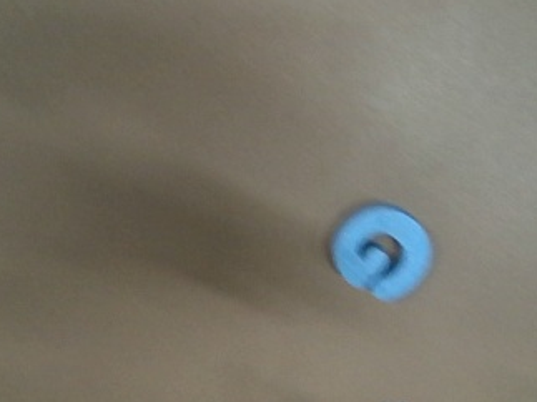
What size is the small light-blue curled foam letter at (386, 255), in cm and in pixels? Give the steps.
True span ~ 3.4 cm
Edges: (348, 217), (417, 286)
Span in the image = sqrt((417 - 348)**2 + (286 - 217)**2) = 98 px
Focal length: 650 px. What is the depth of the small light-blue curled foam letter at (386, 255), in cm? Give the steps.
Depth = focal length * true span / span in the image = 650 * 3.4 / 98 = 22.6 cm
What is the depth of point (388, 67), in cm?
21.5
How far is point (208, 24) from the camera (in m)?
0.217
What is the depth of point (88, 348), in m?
0.243
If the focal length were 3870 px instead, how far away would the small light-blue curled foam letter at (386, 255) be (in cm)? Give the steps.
Depth = focal length * true span / span in the image = 3870 * 3.4 / 98 = 134.3 cm
